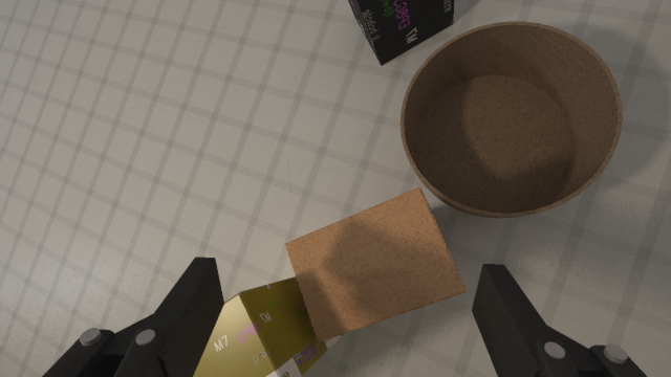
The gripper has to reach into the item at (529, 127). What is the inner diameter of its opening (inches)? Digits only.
4.9

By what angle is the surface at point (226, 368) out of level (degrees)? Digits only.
0

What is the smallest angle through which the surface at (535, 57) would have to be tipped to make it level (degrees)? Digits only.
87

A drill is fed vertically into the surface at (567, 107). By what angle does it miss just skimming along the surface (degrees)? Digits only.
6

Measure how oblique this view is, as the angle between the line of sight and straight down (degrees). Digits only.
19

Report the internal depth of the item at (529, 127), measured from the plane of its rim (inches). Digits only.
2.7

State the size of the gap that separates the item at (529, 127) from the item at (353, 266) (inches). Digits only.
0.3

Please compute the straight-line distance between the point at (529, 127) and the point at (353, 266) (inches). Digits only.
8.1

